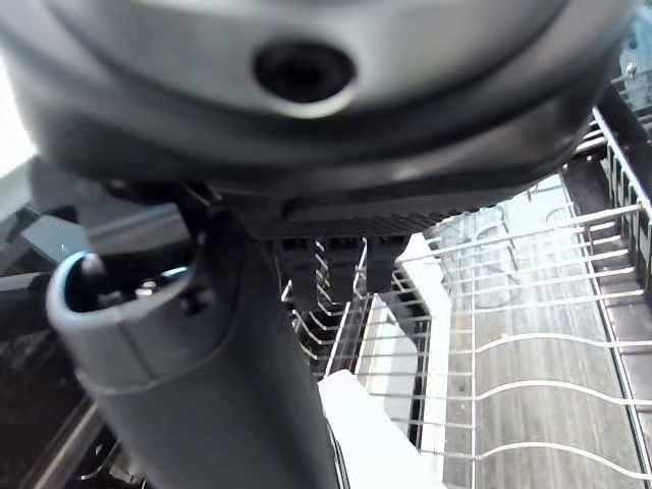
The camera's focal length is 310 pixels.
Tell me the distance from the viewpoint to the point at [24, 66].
4 centimetres
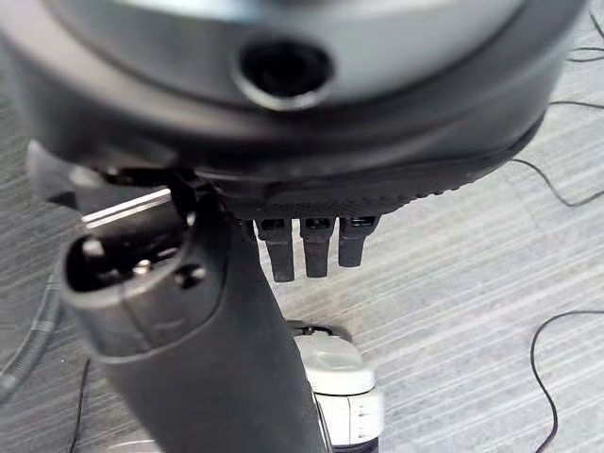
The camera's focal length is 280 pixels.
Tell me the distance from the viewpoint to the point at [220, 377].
7 centimetres
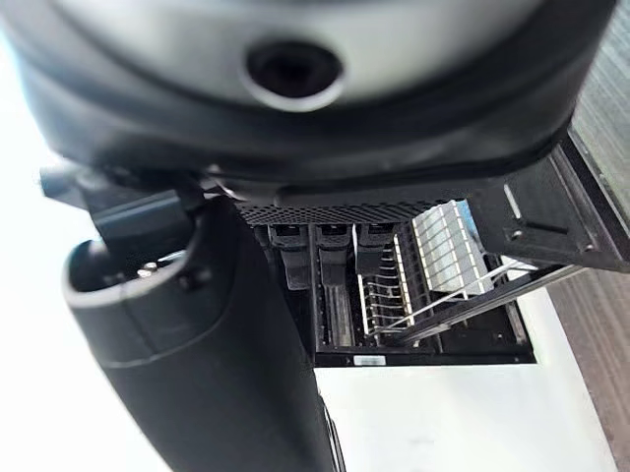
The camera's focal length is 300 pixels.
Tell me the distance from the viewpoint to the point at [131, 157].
5 centimetres
